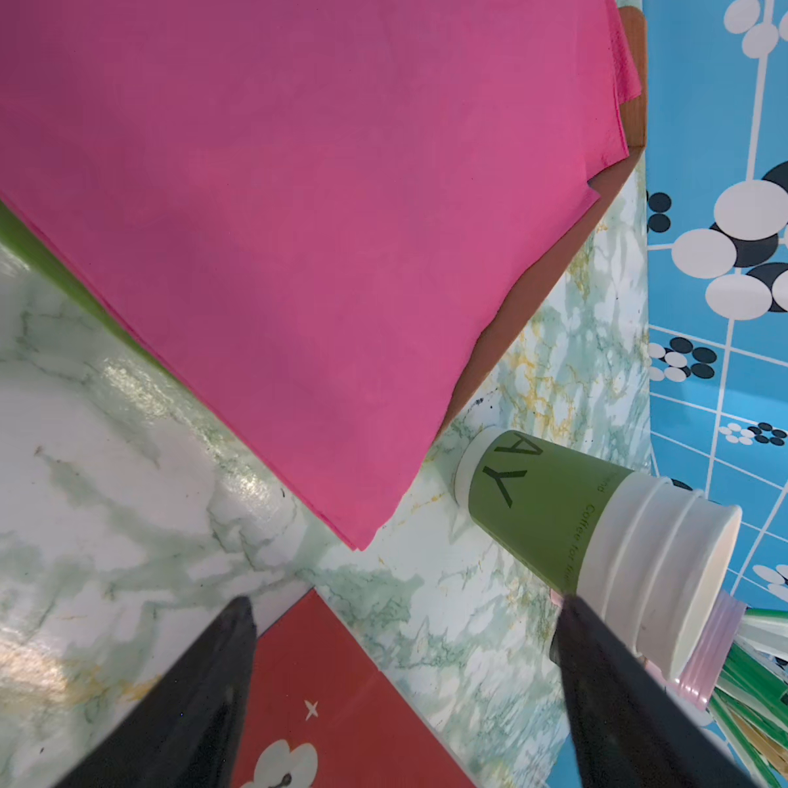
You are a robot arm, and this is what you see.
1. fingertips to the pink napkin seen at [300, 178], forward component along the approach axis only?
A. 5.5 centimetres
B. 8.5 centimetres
A
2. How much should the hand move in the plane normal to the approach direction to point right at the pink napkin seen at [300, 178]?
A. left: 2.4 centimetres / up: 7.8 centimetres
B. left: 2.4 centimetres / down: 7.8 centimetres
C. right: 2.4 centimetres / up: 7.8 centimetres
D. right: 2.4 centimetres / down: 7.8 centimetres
A
